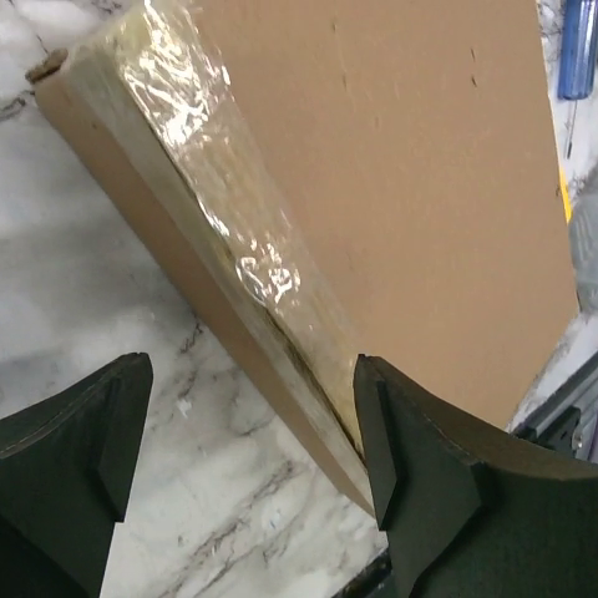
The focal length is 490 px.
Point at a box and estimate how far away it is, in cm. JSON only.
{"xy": [341, 192], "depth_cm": 15.2}
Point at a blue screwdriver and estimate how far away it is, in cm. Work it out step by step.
Pixel: (572, 62)
Edge pixels: (560, 75), (593, 79)
Apparent size = √((593 − 560)² + (79 − 75)²) = 33 px
Real size ≈ 2.3 cm
Distance from the camera = focal length × real size / apparent size = 490 × 2.3 / 33 = 34.2 cm
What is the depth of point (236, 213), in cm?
12.8
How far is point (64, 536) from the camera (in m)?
0.090
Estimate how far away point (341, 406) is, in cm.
17.1
